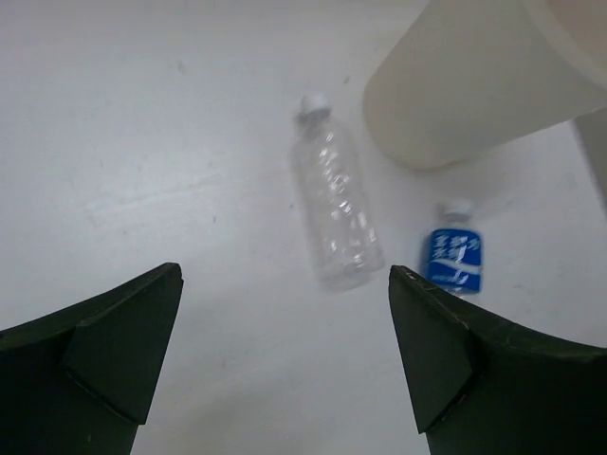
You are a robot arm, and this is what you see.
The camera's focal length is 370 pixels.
The correct sideways move for the gripper to avoid the white cap at column 313, row 101 is to the left.
Left/right direction to push the blue-labelled bottle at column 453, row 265 to the white cap at column 313, row 101: left.
The answer for where the blue-labelled bottle is vertically in the image relative to the white cap at column 313, row 101 is down.
